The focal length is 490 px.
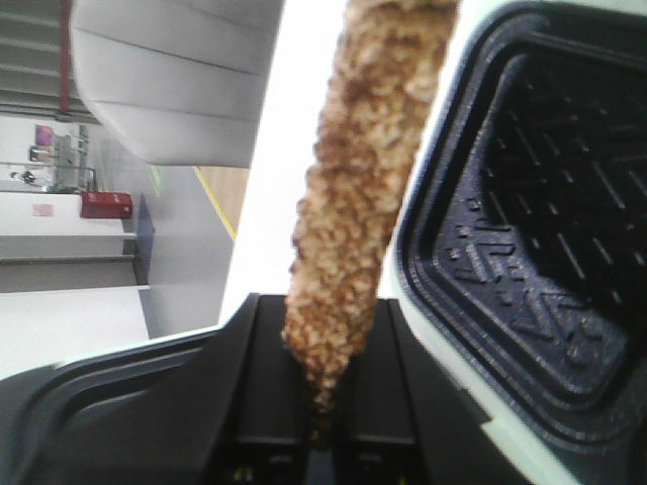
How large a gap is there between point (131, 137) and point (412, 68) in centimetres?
114.1

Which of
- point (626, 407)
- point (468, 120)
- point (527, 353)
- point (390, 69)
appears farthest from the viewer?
point (468, 120)

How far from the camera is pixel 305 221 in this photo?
0.264 ft

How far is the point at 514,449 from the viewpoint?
0.179m

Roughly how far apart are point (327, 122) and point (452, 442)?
49 mm

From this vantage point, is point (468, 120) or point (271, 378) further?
point (468, 120)

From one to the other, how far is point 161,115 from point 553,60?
3.574 ft

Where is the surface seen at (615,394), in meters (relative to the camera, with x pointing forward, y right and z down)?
(0.152, 0.089, 0.053)

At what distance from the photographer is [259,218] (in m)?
0.546

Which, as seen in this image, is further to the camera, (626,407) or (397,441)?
(626,407)

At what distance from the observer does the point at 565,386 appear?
0.547ft

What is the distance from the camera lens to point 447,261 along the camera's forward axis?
0.714ft

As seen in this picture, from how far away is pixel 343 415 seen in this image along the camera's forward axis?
7.6cm

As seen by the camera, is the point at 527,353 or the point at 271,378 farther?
the point at 527,353

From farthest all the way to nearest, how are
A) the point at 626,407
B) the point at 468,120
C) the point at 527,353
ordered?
the point at 468,120 → the point at 527,353 → the point at 626,407

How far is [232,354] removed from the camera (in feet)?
0.281

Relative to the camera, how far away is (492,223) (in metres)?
0.199

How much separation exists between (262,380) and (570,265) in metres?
0.127

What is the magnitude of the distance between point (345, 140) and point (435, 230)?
0.526ft

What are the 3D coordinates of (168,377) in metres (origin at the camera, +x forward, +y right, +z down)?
(0.079, -0.025, 0.025)

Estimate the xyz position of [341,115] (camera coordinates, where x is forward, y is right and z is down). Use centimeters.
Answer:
(7.3, 0.2, -1.5)

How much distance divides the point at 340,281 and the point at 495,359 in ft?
0.438

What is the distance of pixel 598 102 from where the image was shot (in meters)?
0.162
